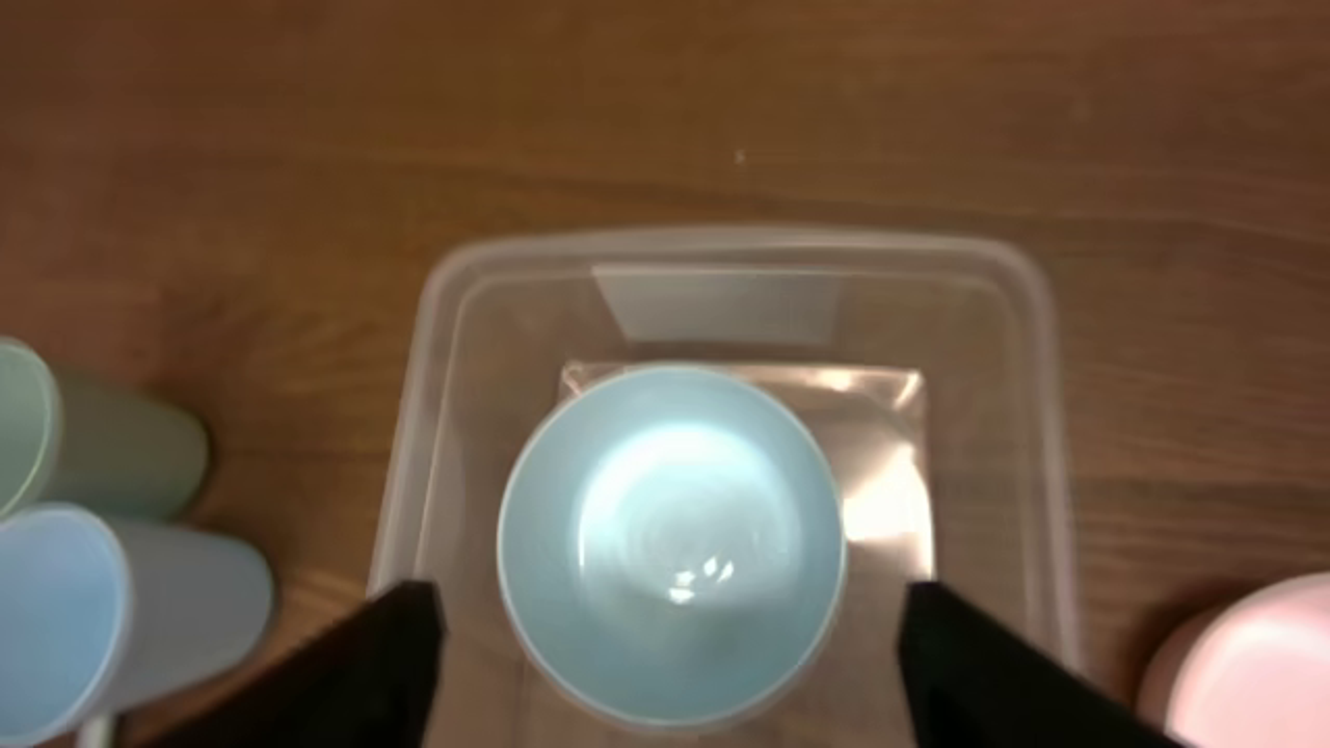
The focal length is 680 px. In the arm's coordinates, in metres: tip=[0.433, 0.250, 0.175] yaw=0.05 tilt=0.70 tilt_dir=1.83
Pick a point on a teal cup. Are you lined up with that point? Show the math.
Teal cup: at (104, 449)
Going straight down, the gripper lands at: (736, 572)
Offset right in the image: about -0.248 m
Offset up in the image: about 0.044 m
Image right, in the arm's axes = (cos(yaw), sin(yaw)) = (cos(0.05), sin(0.05)) = (0.999, 0.050)
Image up, in the arm's axes = (-sin(yaw), cos(yaw)) = (-0.050, 0.999)
Move = offset right * image right + offset up * image up = -0.248 * (0.999, 0.050) + 0.044 * (-0.050, 0.999) = (-0.250, 0.032) m
New position = tip + move = (0.433, 0.250) + (-0.250, 0.032) = (0.183, 0.282) m
Distance to move = sqrt((-0.250)^2 + 0.032^2) = 0.252 m
Lined up (within 0.02 m)? 0.252 >= 0.02, so no
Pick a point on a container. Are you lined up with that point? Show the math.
Container: at (884, 325)
Going straight down, the gripper lands at: (736, 572)
Offset right in the image: about 0.064 m
Offset up in the image: about 0.101 m
Image right, in the arm's axes = (cos(yaw), sin(yaw)) = (cos(0.05), sin(0.05)) = (0.999, 0.050)
Image up, in the arm's axes = (-sin(yaw), cos(yaw)) = (-0.050, 0.999)
Move = offset right * image right + offset up * image up = 0.064 * (0.999, 0.050) + 0.101 * (-0.050, 0.999) = (0.059, 0.104) m
New position = tip + move = (0.433, 0.250) + (0.059, 0.104) = (0.492, 0.354) m
Distance to move = sqrt(0.059^2 + 0.104^2) = 0.120 m
Lined up (within 0.02 m)? 0.120 >= 0.02, so no
